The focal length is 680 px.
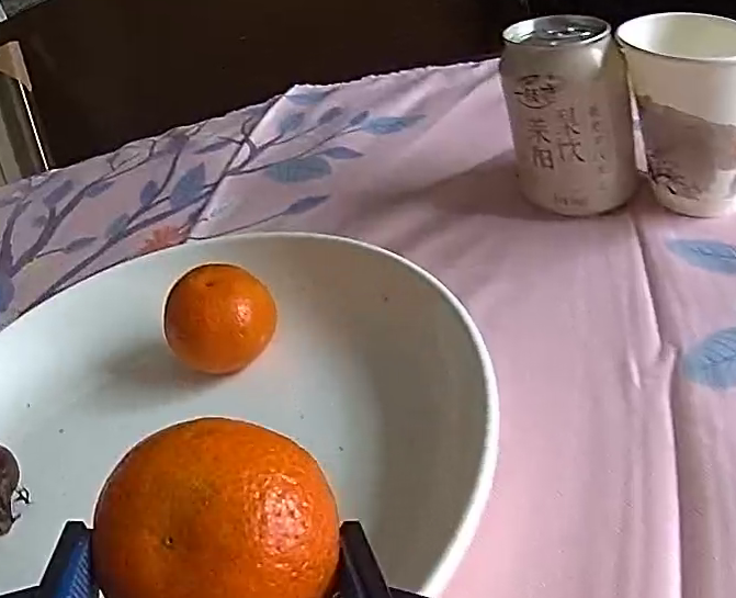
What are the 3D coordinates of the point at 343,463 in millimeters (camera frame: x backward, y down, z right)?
(-229, 57, -8)

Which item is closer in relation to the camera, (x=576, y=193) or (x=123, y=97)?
(x=576, y=193)

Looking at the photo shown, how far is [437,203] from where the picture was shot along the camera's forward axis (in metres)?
0.369

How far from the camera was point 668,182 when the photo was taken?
30.6cm

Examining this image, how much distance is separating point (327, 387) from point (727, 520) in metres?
0.157

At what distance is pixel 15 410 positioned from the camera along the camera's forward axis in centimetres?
28.8

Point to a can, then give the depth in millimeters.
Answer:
[570,115], 300 millimeters

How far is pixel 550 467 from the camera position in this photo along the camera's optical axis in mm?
215

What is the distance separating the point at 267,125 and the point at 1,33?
86.5 centimetres

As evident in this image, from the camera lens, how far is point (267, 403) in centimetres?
26.2

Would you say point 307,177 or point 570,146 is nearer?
point 570,146

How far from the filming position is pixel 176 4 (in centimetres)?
103.5

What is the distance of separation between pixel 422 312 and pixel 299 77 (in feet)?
3.058

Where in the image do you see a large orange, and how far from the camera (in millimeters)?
(217,499), 106 millimeters

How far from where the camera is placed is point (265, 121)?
0.507 metres

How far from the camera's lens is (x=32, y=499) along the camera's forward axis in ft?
0.794

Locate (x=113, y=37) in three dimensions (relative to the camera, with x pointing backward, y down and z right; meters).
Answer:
(-1.059, -0.467, -0.419)

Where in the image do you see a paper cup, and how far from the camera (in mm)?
(695, 124), 274 mm

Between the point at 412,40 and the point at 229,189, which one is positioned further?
the point at 412,40

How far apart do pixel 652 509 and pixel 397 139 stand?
1.018 ft
